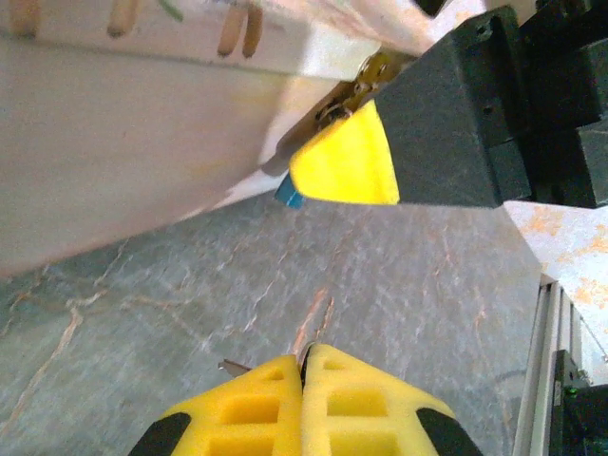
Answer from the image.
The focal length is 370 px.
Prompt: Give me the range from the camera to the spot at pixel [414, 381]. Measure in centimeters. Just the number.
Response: 24.8

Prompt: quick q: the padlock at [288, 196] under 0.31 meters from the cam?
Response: yep

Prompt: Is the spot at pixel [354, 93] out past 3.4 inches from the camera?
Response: yep

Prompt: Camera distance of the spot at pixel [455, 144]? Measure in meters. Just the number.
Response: 0.122

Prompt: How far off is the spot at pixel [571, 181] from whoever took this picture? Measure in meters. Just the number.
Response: 0.110

